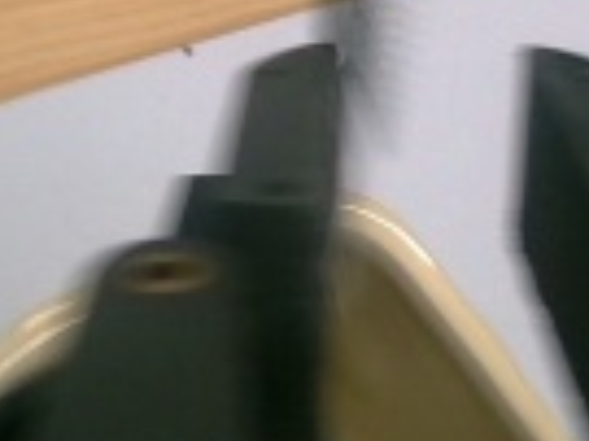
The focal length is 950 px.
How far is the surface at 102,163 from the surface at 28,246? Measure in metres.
0.033
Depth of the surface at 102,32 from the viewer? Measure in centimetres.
31.7
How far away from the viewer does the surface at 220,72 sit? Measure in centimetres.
29.9
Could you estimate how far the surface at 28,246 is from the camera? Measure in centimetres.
24.8
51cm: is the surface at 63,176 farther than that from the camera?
no
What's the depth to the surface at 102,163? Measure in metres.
0.267
